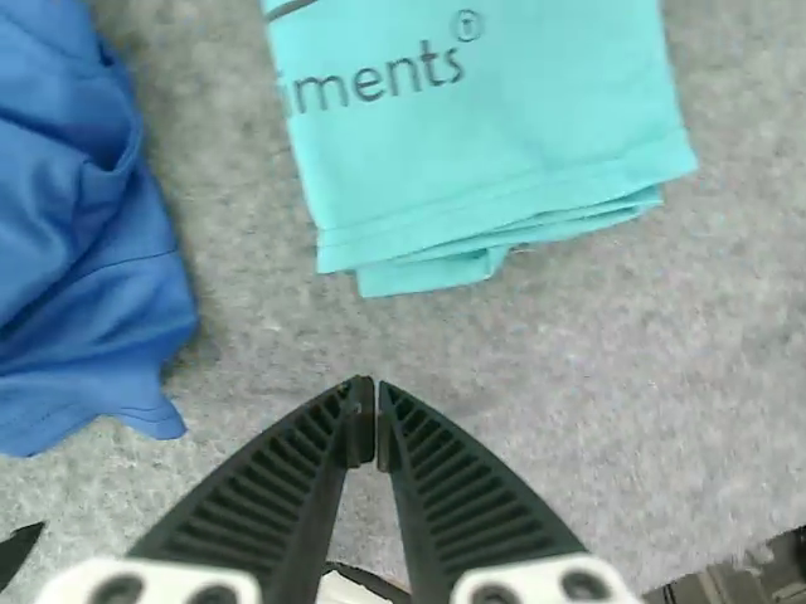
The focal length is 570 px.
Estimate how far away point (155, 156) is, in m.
0.238
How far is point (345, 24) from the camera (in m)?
0.215
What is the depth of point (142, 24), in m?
0.227
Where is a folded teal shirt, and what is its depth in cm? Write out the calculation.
Location: (479, 140)
Endpoints: (295, 156), (672, 77)
Size in the image = sqrt((672 - 295)^2 + (156 - 77)^2) = 385 px
True size ≈ 14.9 cm
Depth = focal length * true size / size in the image = 570 * 14.9 / 385 = 22.1 cm
